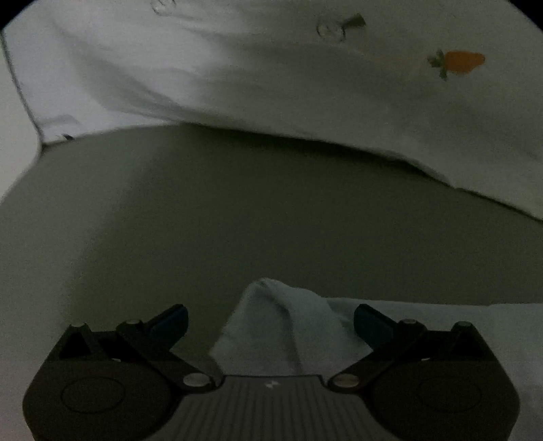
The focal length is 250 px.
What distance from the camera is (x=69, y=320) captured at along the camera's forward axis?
0.511 ft

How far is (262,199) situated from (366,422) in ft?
0.677

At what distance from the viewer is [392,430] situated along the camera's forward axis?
3.9cm

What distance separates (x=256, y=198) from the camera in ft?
0.755

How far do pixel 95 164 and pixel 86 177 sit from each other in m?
0.026

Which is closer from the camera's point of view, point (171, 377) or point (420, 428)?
point (420, 428)

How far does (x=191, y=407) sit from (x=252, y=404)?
15mm

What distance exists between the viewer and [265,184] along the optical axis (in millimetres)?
241

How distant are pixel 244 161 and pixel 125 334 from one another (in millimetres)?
219

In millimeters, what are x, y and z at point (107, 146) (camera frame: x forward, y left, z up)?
(289, 236, 146)

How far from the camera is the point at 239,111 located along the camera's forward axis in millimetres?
249

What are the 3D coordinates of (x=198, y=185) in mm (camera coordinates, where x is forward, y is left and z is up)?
(240, 71, 62)

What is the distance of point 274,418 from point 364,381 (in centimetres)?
2.7

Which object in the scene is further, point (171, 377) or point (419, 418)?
point (171, 377)

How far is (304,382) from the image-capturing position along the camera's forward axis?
6.1cm

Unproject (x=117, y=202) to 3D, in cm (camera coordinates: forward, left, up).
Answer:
(22.9, 16.1, 4.8)

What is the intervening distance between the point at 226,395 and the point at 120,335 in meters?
0.054

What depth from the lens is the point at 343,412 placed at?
4.8 cm

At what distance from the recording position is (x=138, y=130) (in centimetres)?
30.7

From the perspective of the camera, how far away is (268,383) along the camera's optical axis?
61 millimetres
